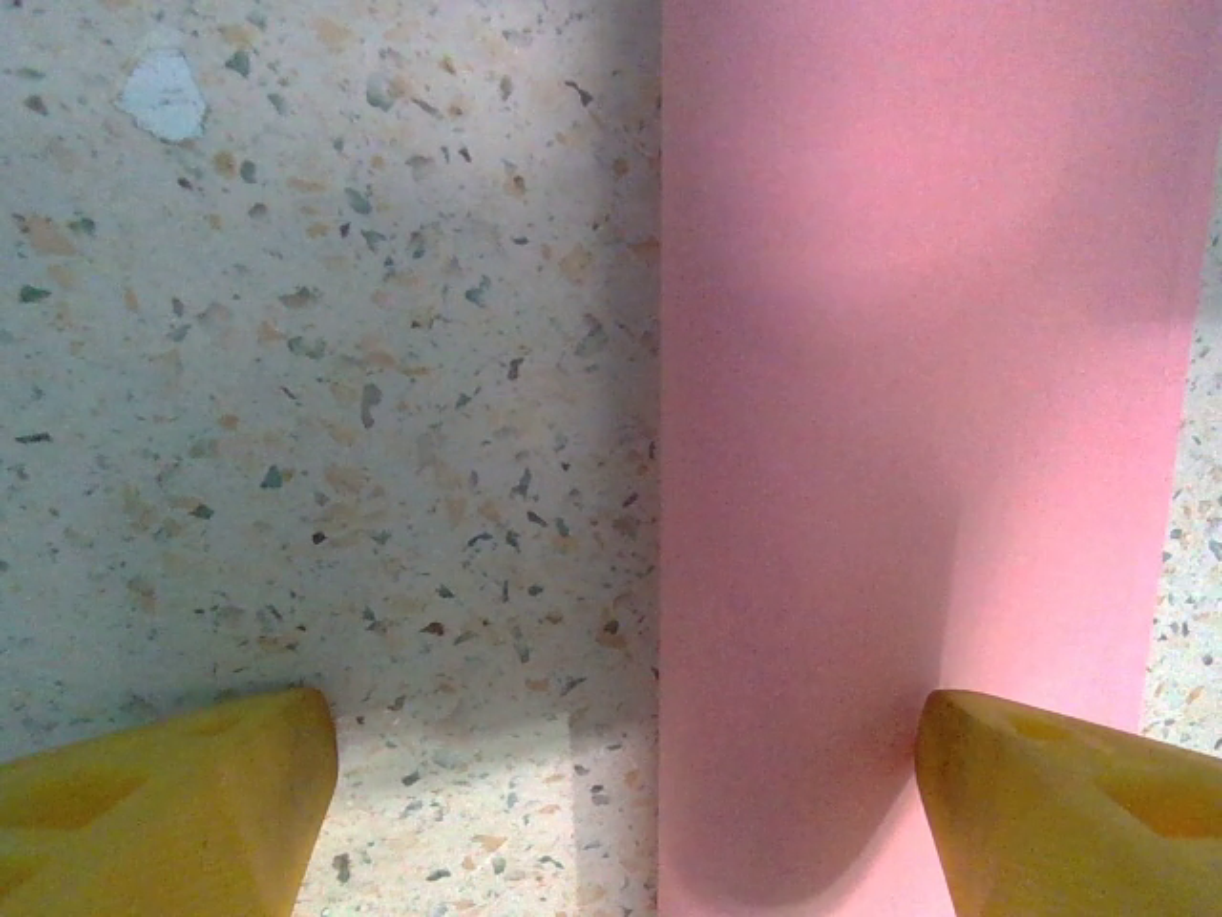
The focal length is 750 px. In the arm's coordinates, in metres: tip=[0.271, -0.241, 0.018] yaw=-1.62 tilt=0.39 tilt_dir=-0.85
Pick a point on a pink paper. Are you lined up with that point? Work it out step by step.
Pink paper: pixel (936, 209)
Going straight down, the gripper lands at: (602, 694)
Offset right in the picture ≈ 0.038 m
Offset up in the picture ≈ 0.063 m
Picture right, in the arm's axes = (cos(yaw), sin(yaw)) = (cos(-1.62), sin(-1.62)) = (-0.049, -0.999)
Picture up, in the arm's axes = (-sin(yaw), cos(yaw)) = (0.999, -0.049)
Move = offset right × picture right + offset up × picture up = 0.038 × (-0.049, -0.999) + 0.063 × (0.999, -0.049) = (0.061, -0.041) m
Target = tip + move = (0.271, -0.241) + (0.061, -0.041) = (0.332, -0.282) m
Distance to move = √(0.061² + (-0.041)²) = 0.073 m
Lined up (within 0.02 m)? 0.073 ≥ 0.02, so no
